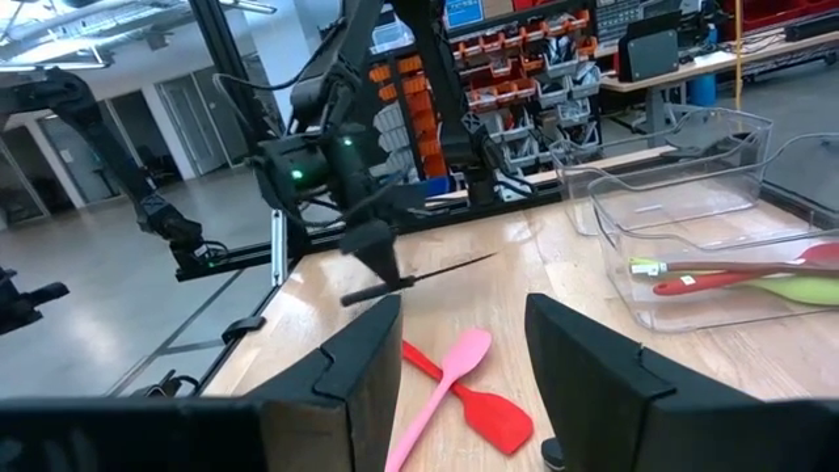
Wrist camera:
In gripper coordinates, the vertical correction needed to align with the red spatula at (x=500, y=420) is 8.0 in down.
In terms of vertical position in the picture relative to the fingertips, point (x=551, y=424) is further down.
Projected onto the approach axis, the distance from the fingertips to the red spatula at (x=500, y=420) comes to 6.9 in.
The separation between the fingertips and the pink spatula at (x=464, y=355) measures 12.7 in.
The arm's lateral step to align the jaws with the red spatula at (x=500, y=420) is 2.1 in right.
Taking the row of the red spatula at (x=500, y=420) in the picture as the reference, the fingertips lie above it.
